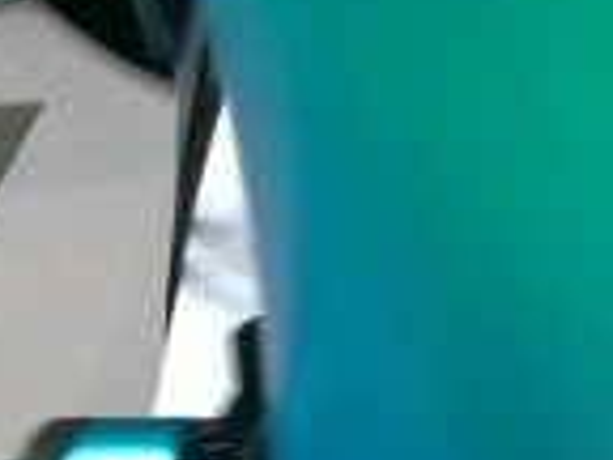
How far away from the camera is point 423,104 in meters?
0.051

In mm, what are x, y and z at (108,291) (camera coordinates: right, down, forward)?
(-308, 102, 1548)

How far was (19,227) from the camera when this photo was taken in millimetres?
1726

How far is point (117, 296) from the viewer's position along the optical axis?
153.8 cm

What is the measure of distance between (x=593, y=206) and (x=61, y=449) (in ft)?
0.187

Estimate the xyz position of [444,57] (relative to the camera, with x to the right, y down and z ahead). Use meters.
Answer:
(0.007, -0.009, 0.049)

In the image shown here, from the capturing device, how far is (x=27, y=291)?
1581 millimetres

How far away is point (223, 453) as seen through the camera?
83 mm

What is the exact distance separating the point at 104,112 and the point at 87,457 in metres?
1.958

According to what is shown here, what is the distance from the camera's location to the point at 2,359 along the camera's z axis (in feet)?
4.799

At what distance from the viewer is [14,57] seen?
7.305 feet

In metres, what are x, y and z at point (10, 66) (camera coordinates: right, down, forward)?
(-0.634, -0.354, 2.205)

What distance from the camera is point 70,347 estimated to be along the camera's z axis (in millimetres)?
1460

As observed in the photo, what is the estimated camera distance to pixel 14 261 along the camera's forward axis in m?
1.647

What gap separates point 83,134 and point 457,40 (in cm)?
195.1
